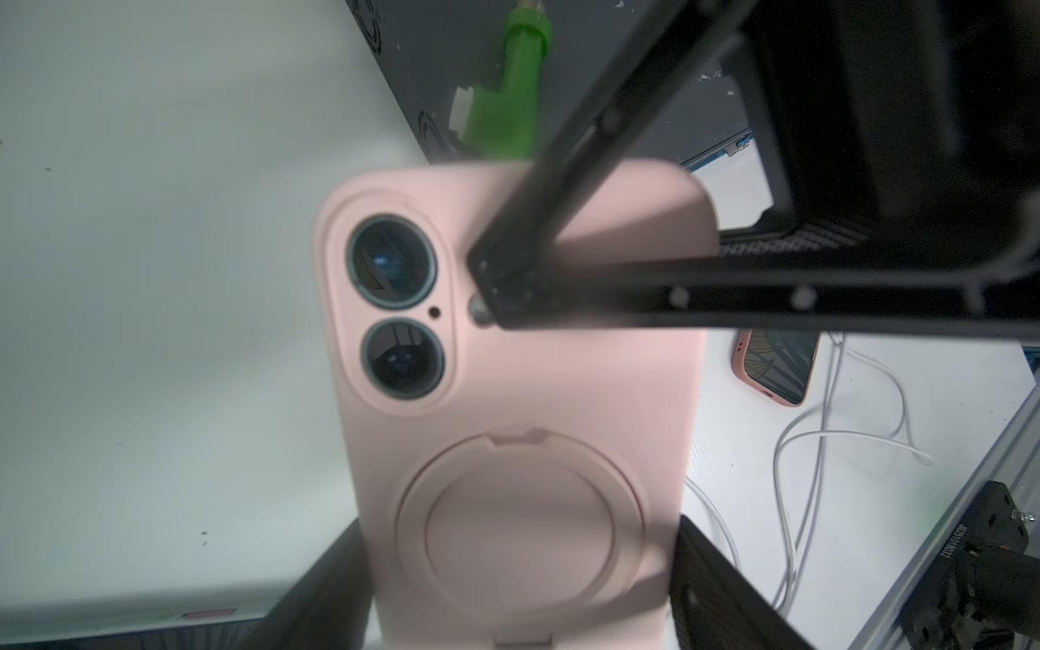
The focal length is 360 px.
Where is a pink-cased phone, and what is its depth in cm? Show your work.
Pixel: (518, 466)
Edge pixels: (339, 405), (694, 405)
Apparent size = 694 - 339 = 355 px
True size ≈ 7.2 cm
Distance from the camera = focal length * true size / apparent size = 360 * 7.2 / 355 = 7.3 cm
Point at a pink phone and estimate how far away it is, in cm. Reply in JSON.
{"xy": [774, 355], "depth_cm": 29.9}
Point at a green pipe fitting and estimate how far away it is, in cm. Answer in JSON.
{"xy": [493, 120], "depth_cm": 17.9}
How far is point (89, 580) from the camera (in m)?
0.164
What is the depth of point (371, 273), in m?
0.067
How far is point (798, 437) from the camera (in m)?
0.307
